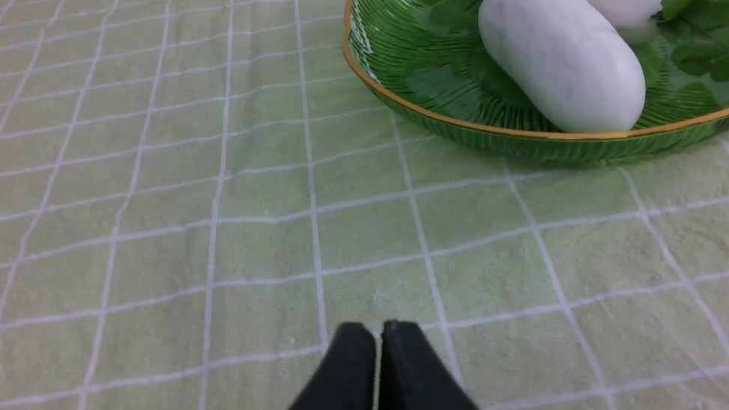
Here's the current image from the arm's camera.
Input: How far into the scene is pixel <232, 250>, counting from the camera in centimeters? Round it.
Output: 31
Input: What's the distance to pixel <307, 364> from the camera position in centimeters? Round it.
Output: 26
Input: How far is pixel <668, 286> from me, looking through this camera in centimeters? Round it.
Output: 27
